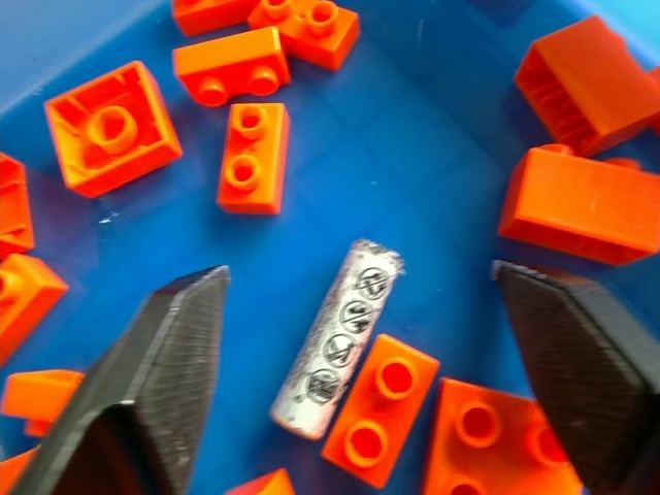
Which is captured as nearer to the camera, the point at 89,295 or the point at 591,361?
the point at 591,361

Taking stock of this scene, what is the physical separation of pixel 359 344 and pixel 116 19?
0.149 metres

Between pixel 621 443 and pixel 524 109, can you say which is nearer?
pixel 621 443

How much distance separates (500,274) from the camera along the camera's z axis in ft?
0.313

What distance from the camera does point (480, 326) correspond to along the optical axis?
0.106 meters

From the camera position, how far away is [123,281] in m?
0.126

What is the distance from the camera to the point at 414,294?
0.111 meters

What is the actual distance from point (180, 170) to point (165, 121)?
16mm

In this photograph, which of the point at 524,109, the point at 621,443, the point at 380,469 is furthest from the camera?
the point at 524,109

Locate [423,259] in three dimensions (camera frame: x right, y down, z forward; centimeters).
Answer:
(2.8, 0.3, 11.4)

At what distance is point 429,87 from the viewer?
0.129 meters

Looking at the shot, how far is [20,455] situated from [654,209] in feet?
0.570

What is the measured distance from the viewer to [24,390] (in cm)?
10.4

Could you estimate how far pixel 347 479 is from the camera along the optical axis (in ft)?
0.329

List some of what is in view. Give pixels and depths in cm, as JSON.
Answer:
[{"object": "battery", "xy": [338, 338], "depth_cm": 10.0}]

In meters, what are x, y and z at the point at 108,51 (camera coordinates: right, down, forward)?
(-0.079, -0.072, 0.148)

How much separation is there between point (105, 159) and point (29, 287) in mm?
44

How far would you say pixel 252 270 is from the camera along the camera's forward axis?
0.396 ft
